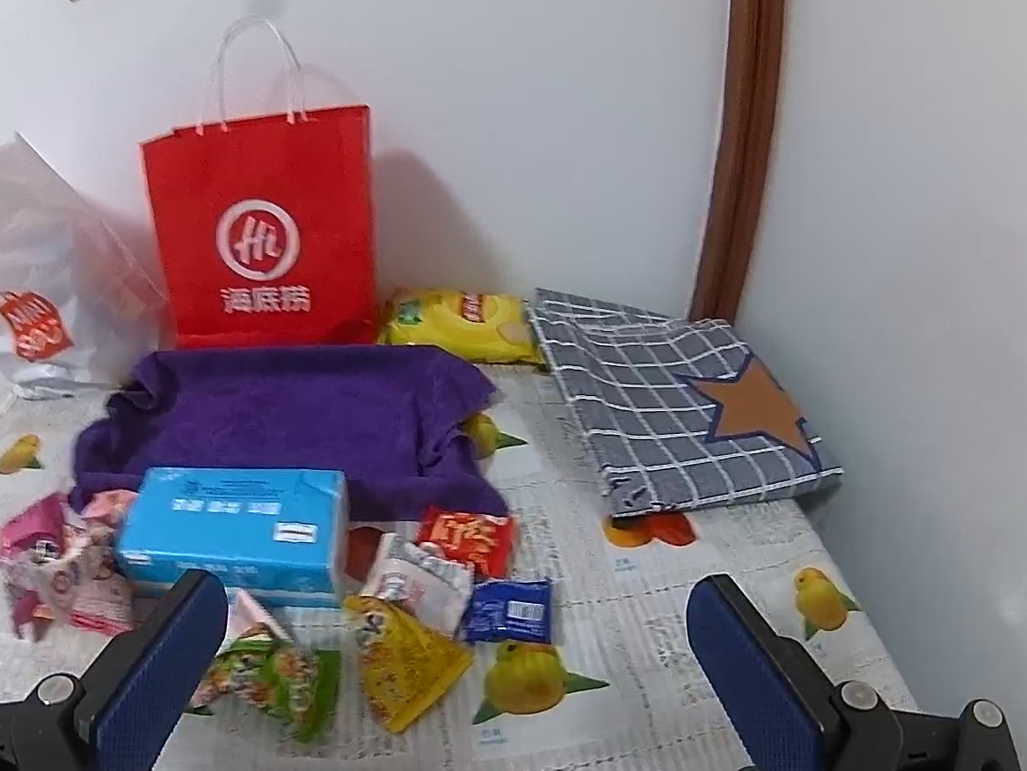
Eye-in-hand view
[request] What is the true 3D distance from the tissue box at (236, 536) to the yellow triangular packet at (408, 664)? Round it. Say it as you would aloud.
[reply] five inches
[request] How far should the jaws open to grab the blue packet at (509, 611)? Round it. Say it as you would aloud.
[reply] two inches
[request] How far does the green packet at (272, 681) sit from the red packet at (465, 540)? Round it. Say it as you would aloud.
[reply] seven inches
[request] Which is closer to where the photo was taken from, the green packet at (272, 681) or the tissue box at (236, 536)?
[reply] the green packet
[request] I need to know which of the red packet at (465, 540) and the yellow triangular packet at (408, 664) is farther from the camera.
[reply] the red packet
